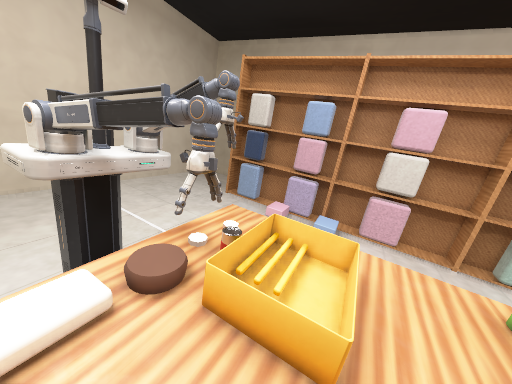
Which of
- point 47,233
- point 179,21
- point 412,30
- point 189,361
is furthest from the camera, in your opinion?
point 179,21

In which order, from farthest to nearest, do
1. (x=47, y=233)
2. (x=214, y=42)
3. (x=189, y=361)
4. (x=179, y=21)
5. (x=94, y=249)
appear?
1. (x=214, y=42)
2. (x=179, y=21)
3. (x=47, y=233)
4. (x=94, y=249)
5. (x=189, y=361)

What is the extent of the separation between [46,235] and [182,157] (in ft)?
7.66

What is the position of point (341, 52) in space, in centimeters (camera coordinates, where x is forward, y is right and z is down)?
(372.6, 158.5, -258.6)

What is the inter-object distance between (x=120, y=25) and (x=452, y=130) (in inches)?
193.98

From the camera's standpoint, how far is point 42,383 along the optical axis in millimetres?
296

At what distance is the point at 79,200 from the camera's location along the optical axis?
3.345 feet

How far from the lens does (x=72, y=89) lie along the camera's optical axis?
2.82 metres

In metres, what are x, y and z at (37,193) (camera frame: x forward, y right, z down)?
(2.722, -2.960, 0.020)

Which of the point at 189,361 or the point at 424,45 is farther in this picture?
the point at 424,45

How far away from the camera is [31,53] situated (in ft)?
7.93

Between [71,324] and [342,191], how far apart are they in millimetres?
3396

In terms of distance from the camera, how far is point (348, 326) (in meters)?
0.37

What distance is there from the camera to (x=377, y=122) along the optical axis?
2.88 metres

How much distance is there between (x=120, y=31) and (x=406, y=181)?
4713 mm

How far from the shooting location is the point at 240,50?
464.6 centimetres

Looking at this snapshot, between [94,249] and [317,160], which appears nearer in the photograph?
[94,249]

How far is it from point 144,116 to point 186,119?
136mm

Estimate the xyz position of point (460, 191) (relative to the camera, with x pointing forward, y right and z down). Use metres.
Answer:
(2.591, 2.637, -0.006)

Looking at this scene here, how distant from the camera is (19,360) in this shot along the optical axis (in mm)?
303

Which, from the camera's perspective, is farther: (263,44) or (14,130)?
(263,44)

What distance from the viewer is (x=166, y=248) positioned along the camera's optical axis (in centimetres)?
56.3

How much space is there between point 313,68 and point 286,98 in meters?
0.58
